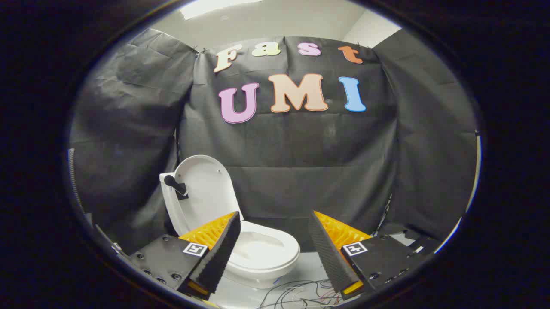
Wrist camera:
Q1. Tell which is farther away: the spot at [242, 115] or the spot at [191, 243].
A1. My answer is the spot at [242, 115].

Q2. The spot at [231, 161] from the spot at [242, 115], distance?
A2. roughly 13.1in

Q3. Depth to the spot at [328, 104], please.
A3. The camera is 28.6in from the spot at [328, 104].

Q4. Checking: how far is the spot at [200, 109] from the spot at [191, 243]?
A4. Just about 41.0in.

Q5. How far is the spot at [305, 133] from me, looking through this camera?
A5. 30.2in.

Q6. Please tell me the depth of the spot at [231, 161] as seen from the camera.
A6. Somewhere near 33.2in.

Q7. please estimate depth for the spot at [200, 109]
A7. Around 33.2in.

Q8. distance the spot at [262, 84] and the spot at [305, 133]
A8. approx 17.4in

